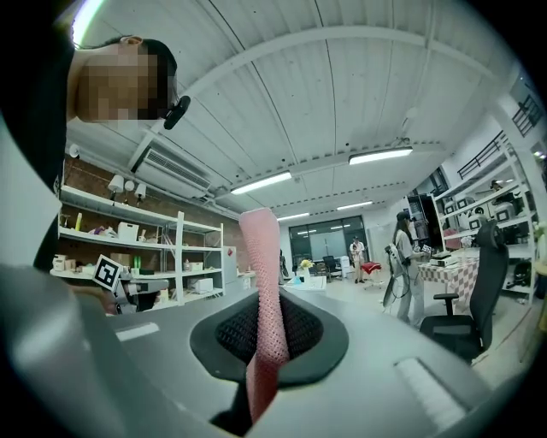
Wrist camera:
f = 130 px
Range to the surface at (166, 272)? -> 1.7 metres
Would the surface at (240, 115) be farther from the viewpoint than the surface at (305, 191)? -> No
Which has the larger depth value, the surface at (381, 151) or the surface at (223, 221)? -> The surface at (223, 221)
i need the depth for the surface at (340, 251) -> 4.8 metres
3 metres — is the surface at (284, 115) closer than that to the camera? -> Yes
